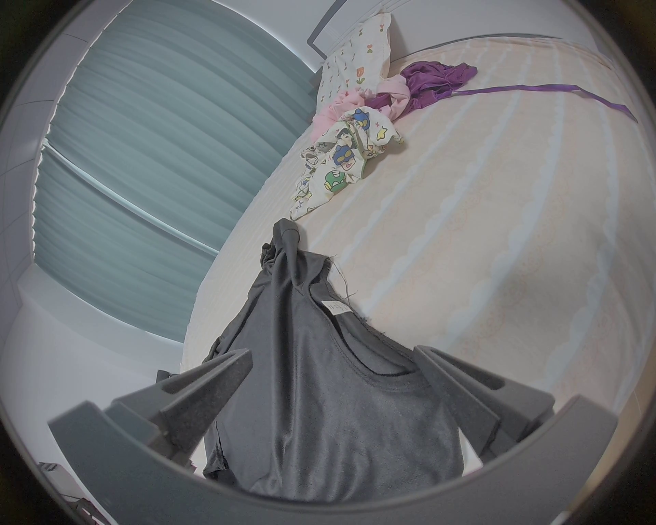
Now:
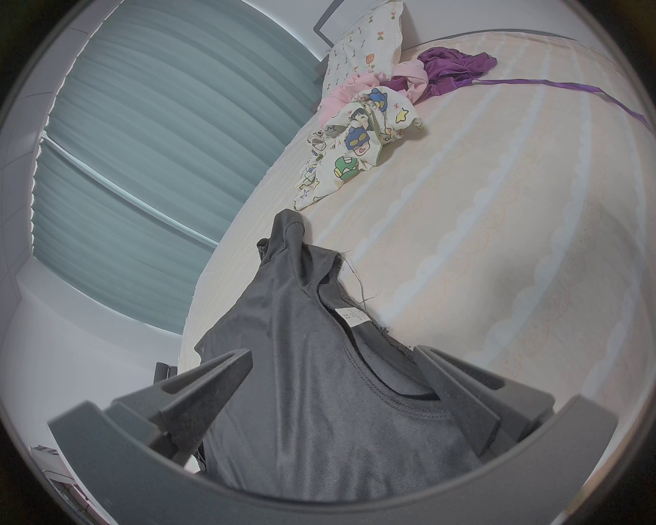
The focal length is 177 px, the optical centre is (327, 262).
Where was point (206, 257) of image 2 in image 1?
[206, 265]
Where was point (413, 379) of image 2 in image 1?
[388, 360]
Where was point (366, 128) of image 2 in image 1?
[350, 146]
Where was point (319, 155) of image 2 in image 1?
[312, 168]
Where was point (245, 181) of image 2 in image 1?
[244, 190]
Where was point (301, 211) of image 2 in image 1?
[297, 221]
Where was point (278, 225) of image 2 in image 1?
[277, 233]
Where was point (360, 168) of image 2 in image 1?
[347, 181]
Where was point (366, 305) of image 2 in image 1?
[349, 300]
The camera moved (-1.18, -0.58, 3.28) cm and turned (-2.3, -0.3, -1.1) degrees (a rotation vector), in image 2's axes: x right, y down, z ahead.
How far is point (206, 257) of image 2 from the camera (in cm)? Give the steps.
In image 1: (206, 265)
Lens distortion: too large to triangulate
Depth ~ 152.5 cm
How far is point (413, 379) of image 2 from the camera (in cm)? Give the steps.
In image 1: (388, 360)
Lens distortion: too large to triangulate
Depth ~ 10.6 cm
